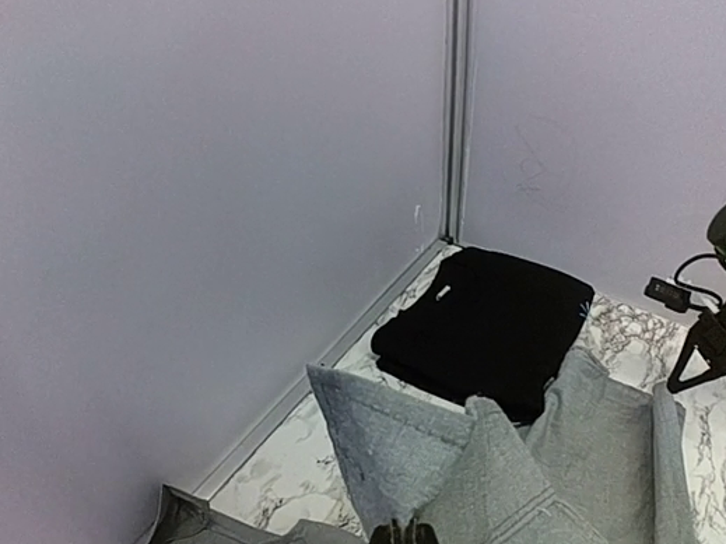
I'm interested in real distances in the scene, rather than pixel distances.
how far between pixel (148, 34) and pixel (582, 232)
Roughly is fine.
approx 69 cm
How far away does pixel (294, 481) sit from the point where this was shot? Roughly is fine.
49 cm.
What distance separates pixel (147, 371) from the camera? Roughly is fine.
Approximately 40 cm.
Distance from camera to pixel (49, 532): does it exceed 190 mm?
yes
